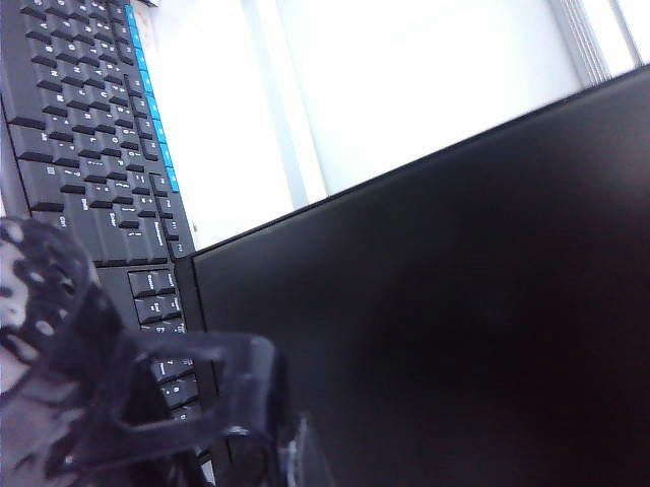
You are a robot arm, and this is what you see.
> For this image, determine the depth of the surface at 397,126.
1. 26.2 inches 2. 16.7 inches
2
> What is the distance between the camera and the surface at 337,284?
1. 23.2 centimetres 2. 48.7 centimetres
1
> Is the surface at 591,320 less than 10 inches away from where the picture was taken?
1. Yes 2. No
1
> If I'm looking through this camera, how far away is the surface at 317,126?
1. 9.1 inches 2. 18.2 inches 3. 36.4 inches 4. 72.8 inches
2
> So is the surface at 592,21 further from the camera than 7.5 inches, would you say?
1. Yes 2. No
1
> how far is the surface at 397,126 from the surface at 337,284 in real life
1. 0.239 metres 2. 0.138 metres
1
